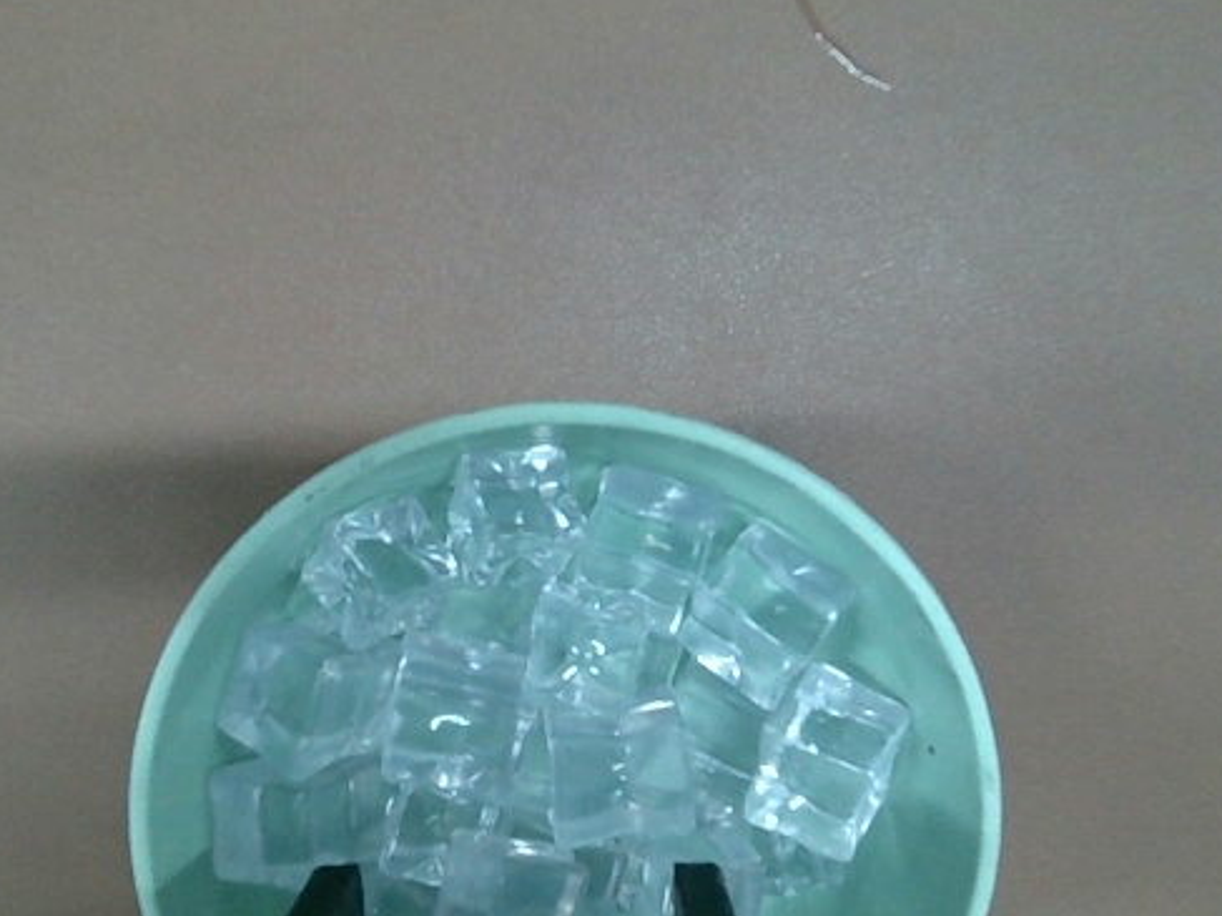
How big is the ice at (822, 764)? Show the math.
True size ≈ 2.9 cm
Edge pixels: (792, 836), (858, 684)
Size in pixels = sqrt((858 - 792)^2 + (836 - 684)^2) = 166 px
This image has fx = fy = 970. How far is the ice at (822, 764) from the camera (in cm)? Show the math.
Distance from the camera = focal length * true size / size in pixels = 970 * 2.9 / 166 = 16.9 cm
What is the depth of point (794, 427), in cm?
19.2
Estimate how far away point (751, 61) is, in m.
0.181
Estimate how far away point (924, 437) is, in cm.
19.3
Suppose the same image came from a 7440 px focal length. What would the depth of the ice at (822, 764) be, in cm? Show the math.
Distance from the camera = focal length * true size / size in pixels = 7440 * 2.9 / 166 = 130.0 cm
